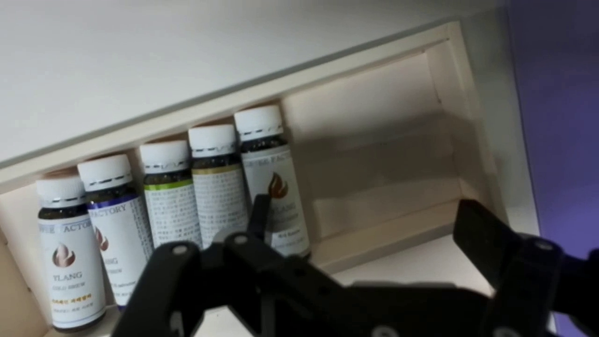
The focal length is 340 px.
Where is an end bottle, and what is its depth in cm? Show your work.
Position in the image: (276, 173)
Endpoints: (248, 188), (296, 178)
Size in pixels = √((296 - 248)² + (188 - 178)²) = 49 px
True size ≈ 2.4 cm
Distance from the camera = focal length × true size / size in pixels = 340 × 2.4 / 49 = 16.7 cm
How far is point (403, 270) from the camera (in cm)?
19.5
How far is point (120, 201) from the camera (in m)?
0.170
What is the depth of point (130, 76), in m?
0.175
